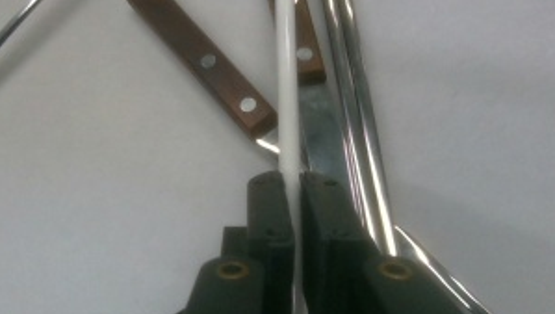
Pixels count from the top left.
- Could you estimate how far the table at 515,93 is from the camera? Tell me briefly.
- 14 cm or so.
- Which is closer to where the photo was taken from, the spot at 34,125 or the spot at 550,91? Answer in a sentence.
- The spot at 550,91 is closer.
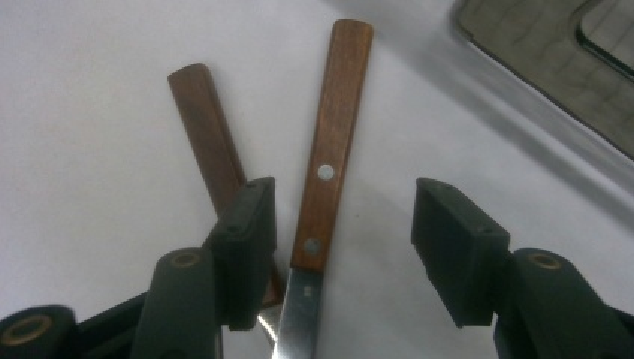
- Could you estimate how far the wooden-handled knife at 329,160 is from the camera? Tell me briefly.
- 12 cm or so.
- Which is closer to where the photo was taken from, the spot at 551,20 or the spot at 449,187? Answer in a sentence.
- The spot at 449,187 is closer.
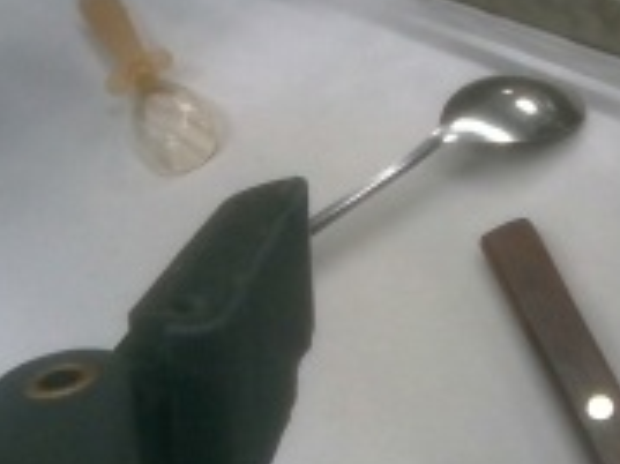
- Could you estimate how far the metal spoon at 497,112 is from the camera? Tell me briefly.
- 23 cm or so.
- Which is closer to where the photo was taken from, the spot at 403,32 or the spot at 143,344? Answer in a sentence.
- The spot at 143,344 is closer.
